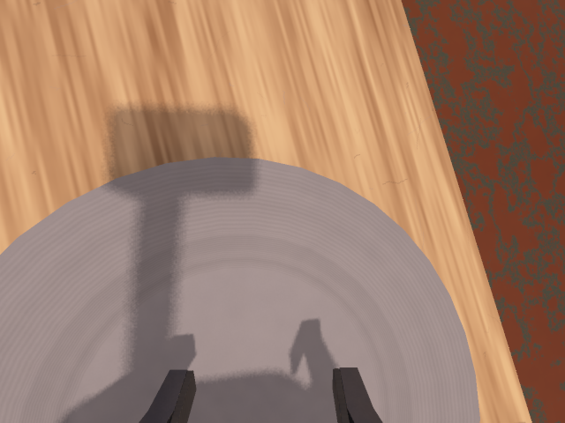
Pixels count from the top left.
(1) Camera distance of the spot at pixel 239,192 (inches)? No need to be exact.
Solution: 7 inches.
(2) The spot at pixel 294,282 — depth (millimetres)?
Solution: 179 millimetres.
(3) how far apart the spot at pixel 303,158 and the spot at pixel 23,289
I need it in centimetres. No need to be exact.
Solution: 14 centimetres.
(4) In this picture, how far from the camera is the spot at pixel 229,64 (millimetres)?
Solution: 190 millimetres.
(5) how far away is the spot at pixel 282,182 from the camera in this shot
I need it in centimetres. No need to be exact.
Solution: 17 centimetres.
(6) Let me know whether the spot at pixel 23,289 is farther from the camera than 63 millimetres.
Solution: Yes.
